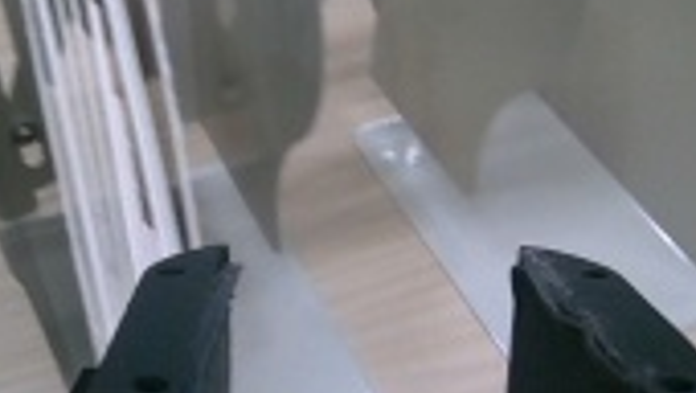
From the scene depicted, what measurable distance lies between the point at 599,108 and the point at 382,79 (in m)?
0.085

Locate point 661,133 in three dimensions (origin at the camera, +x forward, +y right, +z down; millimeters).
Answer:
(327, 111, -22)

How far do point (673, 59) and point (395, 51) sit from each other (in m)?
0.097

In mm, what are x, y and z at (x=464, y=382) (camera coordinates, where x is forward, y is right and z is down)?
(283, 37, 60)

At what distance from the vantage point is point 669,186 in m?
0.328

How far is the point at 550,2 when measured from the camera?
246 mm

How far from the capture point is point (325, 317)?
29.8 centimetres

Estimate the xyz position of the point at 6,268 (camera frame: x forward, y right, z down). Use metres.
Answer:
(0.305, -0.120, 0.025)

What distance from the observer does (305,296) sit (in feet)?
0.999

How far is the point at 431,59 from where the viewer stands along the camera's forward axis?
12.45 inches

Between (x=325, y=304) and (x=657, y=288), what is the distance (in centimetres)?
11.7

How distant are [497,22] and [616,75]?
89 mm

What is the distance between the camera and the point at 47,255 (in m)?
0.308

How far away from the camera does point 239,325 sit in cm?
29.4

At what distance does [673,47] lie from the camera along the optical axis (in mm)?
313

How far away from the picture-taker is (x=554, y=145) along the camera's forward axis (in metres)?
0.369
